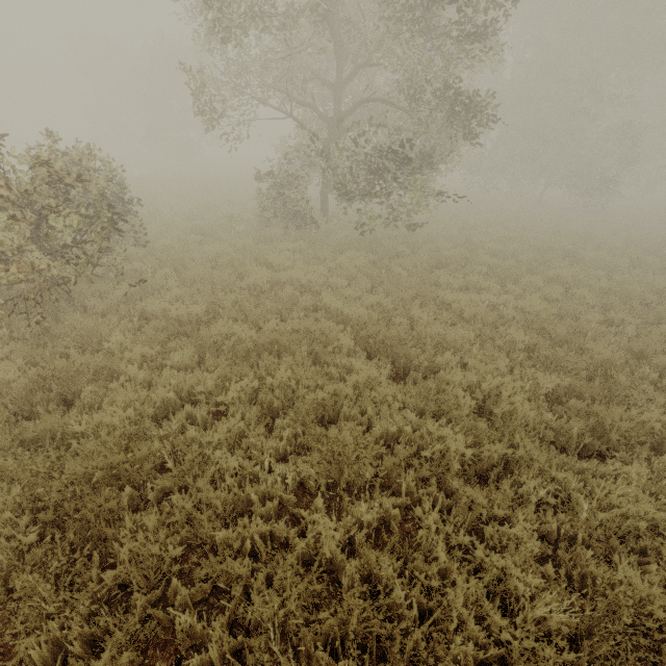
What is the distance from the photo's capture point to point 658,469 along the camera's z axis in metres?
4.18

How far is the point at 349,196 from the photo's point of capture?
438 inches

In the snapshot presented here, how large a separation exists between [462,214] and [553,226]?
5043mm

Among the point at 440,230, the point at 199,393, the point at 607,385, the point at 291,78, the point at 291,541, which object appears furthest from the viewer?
the point at 440,230

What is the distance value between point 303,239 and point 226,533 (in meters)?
10.6

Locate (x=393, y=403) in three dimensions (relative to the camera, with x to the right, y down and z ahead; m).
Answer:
(0.94, 1.09, 5.15)

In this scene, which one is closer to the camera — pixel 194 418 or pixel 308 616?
pixel 308 616

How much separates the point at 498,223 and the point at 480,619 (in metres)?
20.9

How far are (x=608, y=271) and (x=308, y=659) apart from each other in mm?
13880

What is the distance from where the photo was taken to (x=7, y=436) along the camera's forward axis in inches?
147

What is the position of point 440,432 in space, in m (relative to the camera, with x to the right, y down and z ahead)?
(1.32, 1.22, 4.09)

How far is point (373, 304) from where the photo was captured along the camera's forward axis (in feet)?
25.0

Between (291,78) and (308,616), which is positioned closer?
(308,616)

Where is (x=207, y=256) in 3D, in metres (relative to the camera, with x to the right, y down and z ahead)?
(-3.81, -2.32, 10.11)

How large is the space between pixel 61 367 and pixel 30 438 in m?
1.09

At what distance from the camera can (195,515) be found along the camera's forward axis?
3.24m

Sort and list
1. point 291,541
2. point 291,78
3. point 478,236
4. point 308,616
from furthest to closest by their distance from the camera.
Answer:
point 478,236
point 291,78
point 291,541
point 308,616

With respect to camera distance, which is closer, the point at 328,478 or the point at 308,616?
the point at 308,616

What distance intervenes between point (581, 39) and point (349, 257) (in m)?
23.9

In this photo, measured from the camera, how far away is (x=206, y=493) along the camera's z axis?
3.17 m

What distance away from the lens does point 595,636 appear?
2.72 m

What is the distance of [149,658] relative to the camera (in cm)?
256
